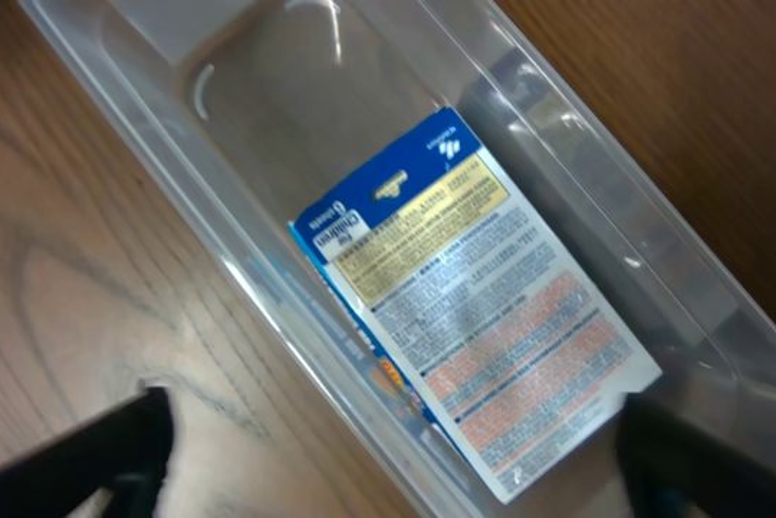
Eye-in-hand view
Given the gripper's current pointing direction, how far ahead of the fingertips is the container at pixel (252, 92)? The forward offset of the container at pixel (252, 92) from the gripper's fingertips along the gripper's axis is 0.208 meters.
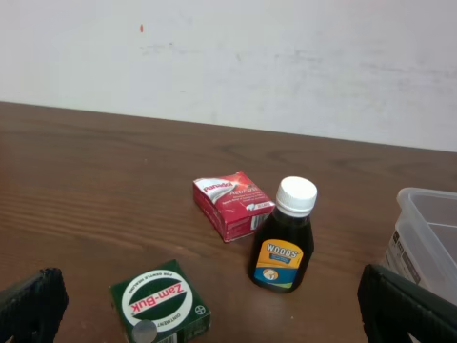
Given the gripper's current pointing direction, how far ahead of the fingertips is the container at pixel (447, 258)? The forward offset of the container at pixel (447, 258) from the gripper's fingertips along the gripper's axis is 0.086 meters.
